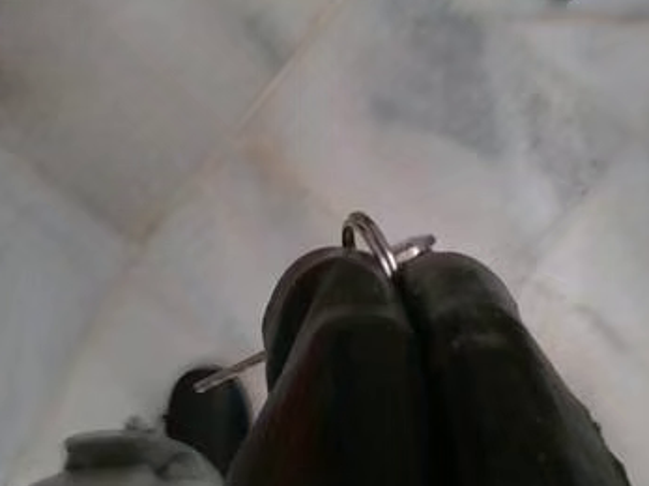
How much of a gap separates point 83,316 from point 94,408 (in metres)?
0.08

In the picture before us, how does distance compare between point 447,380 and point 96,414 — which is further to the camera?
point 96,414

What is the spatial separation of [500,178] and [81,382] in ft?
1.29

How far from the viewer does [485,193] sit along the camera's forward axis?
0.64 meters

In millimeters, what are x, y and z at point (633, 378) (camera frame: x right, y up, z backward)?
(263, -115, -632)

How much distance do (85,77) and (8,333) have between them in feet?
0.74

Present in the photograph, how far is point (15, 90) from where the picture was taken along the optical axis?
64.8 centimetres

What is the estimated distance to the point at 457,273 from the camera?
83 mm

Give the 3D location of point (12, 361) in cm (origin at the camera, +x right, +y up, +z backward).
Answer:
(-26.0, -9.8, -63.7)

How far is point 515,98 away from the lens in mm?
640

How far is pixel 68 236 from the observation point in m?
0.64

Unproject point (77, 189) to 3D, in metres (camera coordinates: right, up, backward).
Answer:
(-0.209, 0.046, -0.643)

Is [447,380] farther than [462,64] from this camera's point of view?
No

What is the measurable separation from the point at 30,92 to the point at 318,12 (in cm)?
25.5

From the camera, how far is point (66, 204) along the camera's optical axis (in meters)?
0.64

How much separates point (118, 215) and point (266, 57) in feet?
0.60

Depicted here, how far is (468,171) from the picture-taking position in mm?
638

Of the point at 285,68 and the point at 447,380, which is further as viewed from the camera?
the point at 285,68

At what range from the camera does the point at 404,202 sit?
0.64m

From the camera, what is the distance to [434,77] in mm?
641

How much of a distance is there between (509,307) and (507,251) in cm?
57.6
